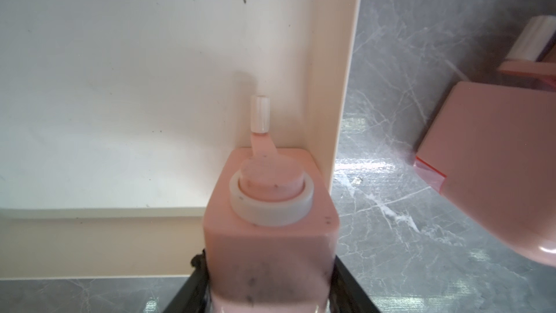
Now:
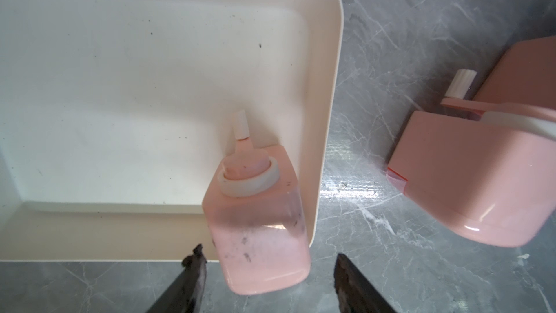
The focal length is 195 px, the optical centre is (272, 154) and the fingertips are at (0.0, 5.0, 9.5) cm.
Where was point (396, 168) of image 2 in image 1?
[428, 159]
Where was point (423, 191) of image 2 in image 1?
[469, 193]
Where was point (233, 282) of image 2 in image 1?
out of view
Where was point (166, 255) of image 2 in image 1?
[159, 266]
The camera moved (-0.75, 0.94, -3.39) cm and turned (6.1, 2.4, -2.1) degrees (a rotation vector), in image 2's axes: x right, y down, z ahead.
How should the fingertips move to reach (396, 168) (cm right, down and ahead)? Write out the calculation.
In image 1: (428, 159)
Lens distortion: small
Without the rotation = (428, 159) rotated by (-6.1, -2.4, 2.1) degrees = (416, 185)
Parallax in x = 416 - 396 = 20 px
Pixels from centre = 416 - 272 = 144 px
Depth = (focal length × move right - pixels from centre × move ahead) / parallax = (195 × (-0.75) - 144 × (-3.39)) / 20 = (-146.25 - (-488.16)) / 20 = 341.91 / 20 = 17.1 cm
Right of the camera = (x - centre x) × depth / focal length = (396 - 272) × 17.1 / 195 = 10.9 cm
Down from the camera = (y - centre y) × depth / focal length = (168 - 154) × 17.1 / 195 = 1.2 cm
From the fingertips = (right, down, depth) - fingertips = (10.9, 1.2, 17.1) - (0.0, 5.0, 9.5) = (10.9, -3.8, 7.6) cm
Would the fingertips close on that exact spot? no
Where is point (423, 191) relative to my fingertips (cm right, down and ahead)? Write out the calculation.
In image 1: (469, 193)
Lens distortion: small
Without the rotation = (469, 193) rotated by (-6.1, -2.4, 2.1) degrees = (457, 220)
Parallax in x = 457 - 423 = 34 px
Pixels from centre = 457 - 272 = 185 px
Depth = (focal length × move right - pixels from centre × move ahead) / parallax = (195 × (-0.75) - 185 × (-3.39)) / 34 = (-146.25 - (-627.15)) / 34 = 480.9 / 34 = 14.1 cm
Right of the camera ≈ 10.9 cm
Down from the camera ≈ 2.5 cm
From the fingertips = (right, down, depth) - fingertips = (10.9, 2.5, 14.1) - (0.0, 5.0, 9.5) = (10.9, -2.5, 4.6) cm
Would the fingertips close on that exact spot? no
